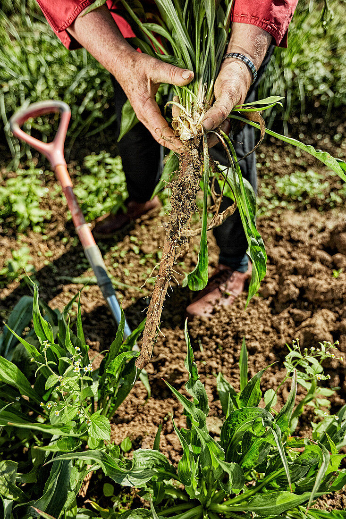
viewer distance to the broad green leaf near <247, 221> (centimetres):
84.3
far object the brown leather shoe near <122, 218> vs the garden spade:
brown leather shoe
